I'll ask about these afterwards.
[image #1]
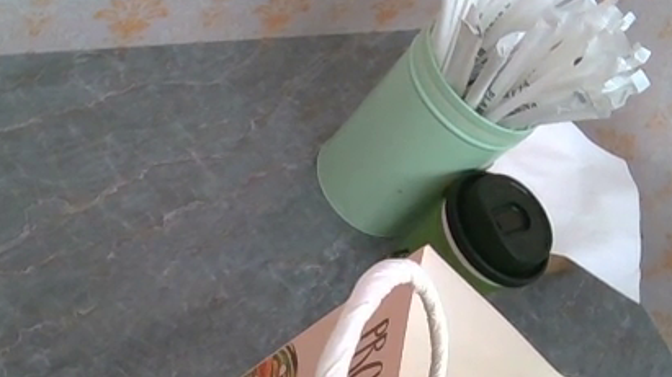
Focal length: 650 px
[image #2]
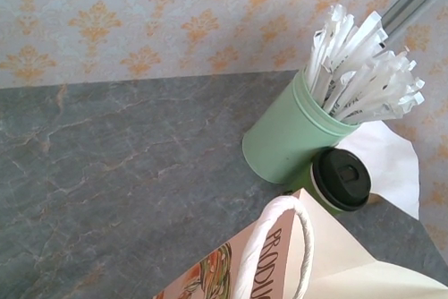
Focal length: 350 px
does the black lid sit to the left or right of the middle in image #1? right
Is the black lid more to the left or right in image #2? right
